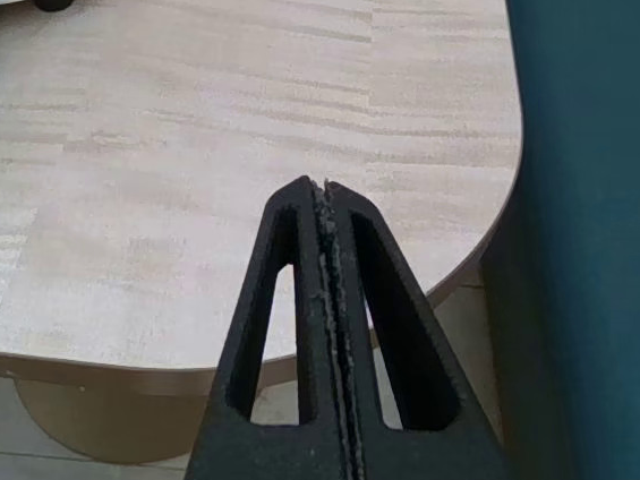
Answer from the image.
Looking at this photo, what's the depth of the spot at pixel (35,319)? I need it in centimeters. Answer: 26.0 centimeters.
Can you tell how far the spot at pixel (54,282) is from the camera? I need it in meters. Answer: 0.270 meters.
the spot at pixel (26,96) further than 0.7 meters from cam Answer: No.
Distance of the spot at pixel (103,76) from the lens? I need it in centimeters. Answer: 34.0 centimeters.
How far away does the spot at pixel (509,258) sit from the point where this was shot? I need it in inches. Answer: 31.8 inches.
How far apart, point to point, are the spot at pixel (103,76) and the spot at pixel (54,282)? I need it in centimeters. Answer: 11.7 centimeters.
